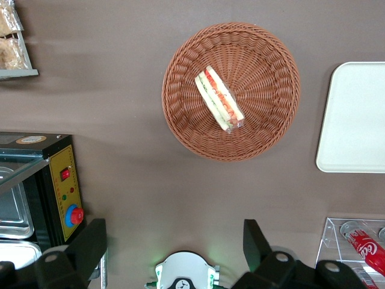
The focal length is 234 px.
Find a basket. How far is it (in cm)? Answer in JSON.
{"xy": [181, 115], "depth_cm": 54.9}
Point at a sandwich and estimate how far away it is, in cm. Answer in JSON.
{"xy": [219, 99], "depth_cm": 46.3}
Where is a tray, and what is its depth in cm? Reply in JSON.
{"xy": [355, 120], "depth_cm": 55.4}
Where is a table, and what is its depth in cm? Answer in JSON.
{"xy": [121, 169], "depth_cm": 63.1}
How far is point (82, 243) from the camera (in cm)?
11.7
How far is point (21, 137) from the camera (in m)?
0.568
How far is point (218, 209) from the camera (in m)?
0.660
